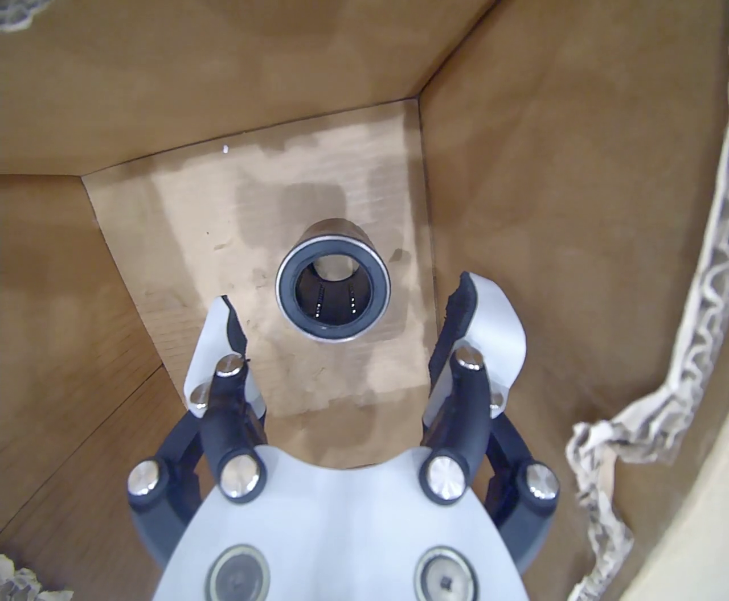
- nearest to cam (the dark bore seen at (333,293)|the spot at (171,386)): The dark bore seen at (333,293)
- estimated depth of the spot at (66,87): 7.0 cm
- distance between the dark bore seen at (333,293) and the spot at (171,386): 16.1 cm
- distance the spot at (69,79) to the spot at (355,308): 12.7 cm
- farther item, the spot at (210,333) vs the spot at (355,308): The spot at (355,308)
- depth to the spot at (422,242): 18.5 cm
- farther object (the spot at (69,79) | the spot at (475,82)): The spot at (475,82)
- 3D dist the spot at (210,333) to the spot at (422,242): 14.1 cm
